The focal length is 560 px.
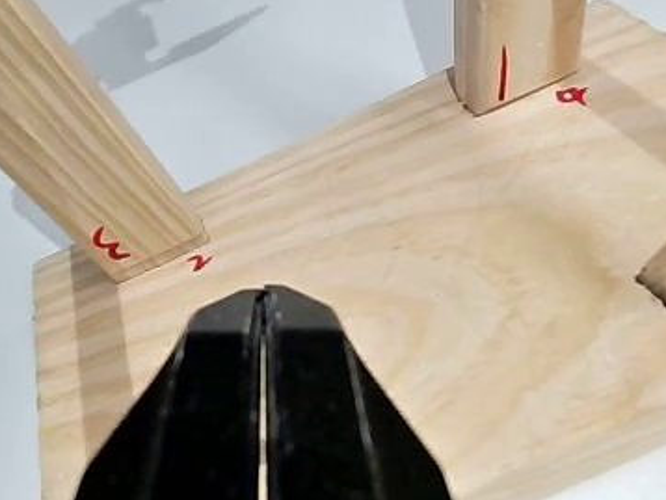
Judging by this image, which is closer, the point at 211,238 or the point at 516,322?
the point at 516,322

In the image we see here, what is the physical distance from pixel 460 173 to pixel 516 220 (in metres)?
0.028

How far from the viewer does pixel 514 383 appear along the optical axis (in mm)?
150

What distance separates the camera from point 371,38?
29.8 cm

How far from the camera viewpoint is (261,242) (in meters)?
0.202

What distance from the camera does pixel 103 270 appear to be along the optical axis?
0.198 metres

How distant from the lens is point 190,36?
1.119ft

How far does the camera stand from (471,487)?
0.138 m

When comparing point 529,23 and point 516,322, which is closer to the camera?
point 516,322

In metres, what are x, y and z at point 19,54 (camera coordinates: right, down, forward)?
(-0.083, -0.052, 0.143)

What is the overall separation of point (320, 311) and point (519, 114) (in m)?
0.151

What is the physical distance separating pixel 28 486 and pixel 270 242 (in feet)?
0.386

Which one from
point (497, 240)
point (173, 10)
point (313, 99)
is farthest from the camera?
point (173, 10)

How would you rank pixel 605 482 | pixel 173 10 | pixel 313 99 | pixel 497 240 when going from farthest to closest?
pixel 173 10
pixel 313 99
pixel 497 240
pixel 605 482

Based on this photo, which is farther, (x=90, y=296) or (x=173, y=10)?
(x=173, y=10)

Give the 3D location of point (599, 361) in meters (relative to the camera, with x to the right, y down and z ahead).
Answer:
(0.066, 0.028, 0.150)

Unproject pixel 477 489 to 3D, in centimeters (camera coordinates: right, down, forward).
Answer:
(3.4, 5.7, 13.9)

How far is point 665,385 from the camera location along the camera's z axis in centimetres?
14.4

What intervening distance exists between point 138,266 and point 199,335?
0.437 feet

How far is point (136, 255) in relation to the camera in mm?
199

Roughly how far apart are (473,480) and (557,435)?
0.023 meters

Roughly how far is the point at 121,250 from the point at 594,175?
0.513 feet

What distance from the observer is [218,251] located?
0.205 metres
